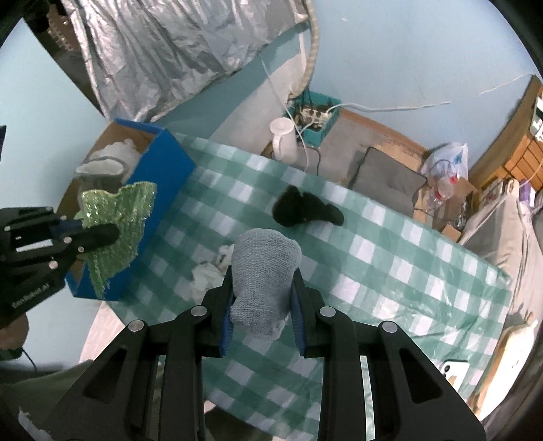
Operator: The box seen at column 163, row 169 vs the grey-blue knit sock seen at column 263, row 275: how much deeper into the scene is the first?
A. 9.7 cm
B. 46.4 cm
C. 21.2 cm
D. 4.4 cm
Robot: C.
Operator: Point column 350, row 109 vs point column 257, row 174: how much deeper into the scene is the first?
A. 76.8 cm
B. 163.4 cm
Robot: A.
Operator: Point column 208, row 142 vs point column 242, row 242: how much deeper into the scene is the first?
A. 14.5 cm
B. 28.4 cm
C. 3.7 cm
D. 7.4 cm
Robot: B.
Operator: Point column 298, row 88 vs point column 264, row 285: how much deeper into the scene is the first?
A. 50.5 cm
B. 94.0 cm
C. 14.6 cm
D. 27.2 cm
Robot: B.
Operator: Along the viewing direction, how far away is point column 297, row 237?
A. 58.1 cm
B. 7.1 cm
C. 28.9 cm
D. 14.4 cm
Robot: C.
